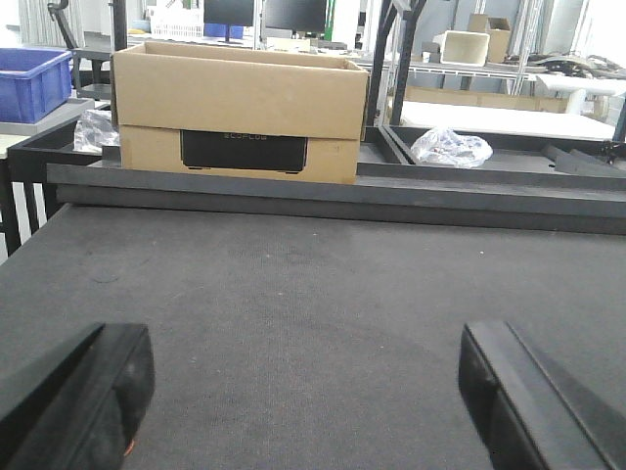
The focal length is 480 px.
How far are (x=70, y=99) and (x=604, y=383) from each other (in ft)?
5.864

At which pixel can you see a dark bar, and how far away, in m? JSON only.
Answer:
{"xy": [342, 187], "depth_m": 0.939}

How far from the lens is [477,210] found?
98.1 cm

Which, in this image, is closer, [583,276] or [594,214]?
[583,276]

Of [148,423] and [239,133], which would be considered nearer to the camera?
[148,423]

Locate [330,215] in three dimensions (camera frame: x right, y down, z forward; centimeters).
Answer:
(5.2, 0.1, 96.8)

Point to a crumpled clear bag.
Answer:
(452, 148)

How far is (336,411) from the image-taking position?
518 mm

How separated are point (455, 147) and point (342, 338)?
1.207 metres

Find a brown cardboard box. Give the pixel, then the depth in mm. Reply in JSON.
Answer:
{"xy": [240, 93], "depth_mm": 876}

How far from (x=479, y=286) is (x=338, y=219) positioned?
0.302 meters

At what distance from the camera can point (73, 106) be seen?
169.4 centimetres

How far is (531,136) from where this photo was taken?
1.962 metres

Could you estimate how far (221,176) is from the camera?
91.5 cm

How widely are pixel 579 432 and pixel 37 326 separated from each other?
25.72 inches

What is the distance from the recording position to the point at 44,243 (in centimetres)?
79.6

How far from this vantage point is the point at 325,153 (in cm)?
95.1

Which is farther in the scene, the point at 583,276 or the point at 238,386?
the point at 583,276

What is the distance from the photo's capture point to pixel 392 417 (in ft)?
1.698

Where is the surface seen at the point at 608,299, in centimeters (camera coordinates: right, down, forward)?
(48.3, 13.2, 77.9)
